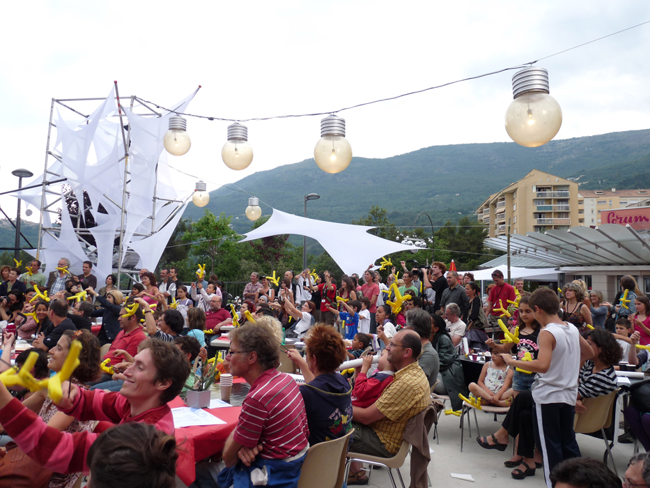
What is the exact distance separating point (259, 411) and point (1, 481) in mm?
1097

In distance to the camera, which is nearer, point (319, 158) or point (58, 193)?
point (319, 158)

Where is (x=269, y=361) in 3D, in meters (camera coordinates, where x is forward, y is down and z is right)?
(2.39, 0.62, -0.30)

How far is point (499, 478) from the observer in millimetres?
3781

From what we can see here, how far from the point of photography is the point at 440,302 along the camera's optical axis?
23.4ft

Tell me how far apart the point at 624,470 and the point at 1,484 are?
4.63 m

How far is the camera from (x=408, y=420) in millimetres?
3061

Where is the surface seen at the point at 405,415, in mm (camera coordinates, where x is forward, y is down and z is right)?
(3043, 1162, 542)

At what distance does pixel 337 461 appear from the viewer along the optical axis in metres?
2.43

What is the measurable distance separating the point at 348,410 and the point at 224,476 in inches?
29.9

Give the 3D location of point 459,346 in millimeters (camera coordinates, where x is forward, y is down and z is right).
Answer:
(6059, 1374, 1811)

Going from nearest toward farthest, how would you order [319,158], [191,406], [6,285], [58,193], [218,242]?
[191,406], [319,158], [6,285], [58,193], [218,242]

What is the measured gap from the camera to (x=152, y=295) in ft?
23.8

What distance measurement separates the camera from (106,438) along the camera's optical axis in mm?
1161

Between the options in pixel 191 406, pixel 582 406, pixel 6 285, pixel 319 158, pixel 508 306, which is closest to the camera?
pixel 191 406

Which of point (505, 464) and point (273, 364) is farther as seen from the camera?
point (505, 464)

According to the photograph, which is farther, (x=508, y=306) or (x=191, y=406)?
(x=508, y=306)

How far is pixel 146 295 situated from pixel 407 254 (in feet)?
132

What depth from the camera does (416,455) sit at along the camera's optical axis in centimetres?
315

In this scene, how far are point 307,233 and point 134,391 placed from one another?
10223 millimetres

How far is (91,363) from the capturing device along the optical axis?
2641mm

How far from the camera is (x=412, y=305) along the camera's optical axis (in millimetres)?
6629

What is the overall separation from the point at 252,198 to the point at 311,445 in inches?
510
